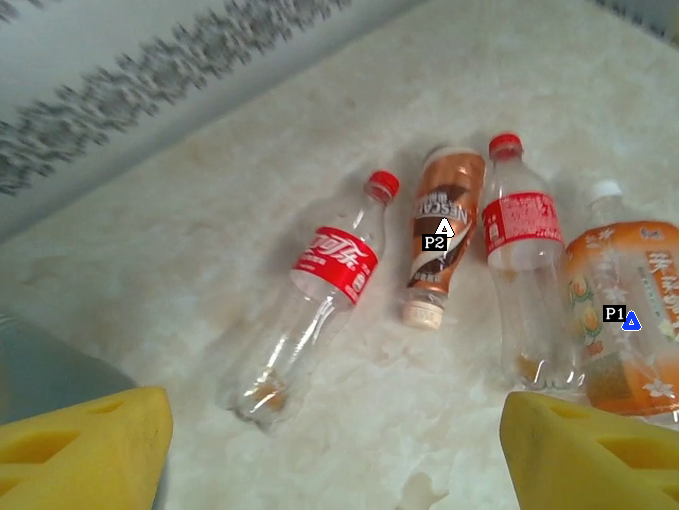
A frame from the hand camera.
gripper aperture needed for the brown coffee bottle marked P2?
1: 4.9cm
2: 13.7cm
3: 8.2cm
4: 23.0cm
1: 4.9cm

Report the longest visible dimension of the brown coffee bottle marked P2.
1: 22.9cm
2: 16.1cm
2: 16.1cm

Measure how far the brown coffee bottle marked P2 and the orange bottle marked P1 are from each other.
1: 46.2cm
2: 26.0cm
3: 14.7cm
3: 14.7cm

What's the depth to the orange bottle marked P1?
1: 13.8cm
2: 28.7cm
2: 28.7cm

